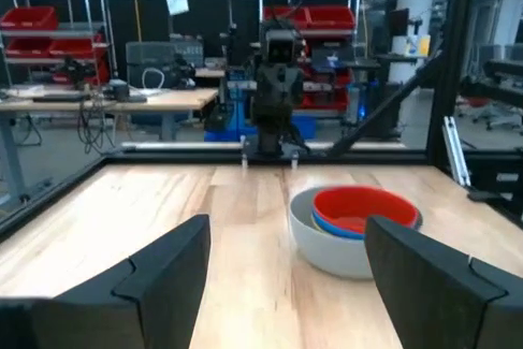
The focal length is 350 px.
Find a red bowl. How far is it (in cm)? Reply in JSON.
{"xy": [345, 203], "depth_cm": 46.0}
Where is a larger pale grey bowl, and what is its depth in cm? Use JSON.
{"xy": [335, 253], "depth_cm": 37.5}
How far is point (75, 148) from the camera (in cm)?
359.3
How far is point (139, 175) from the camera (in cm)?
71.0
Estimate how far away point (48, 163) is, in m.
3.147
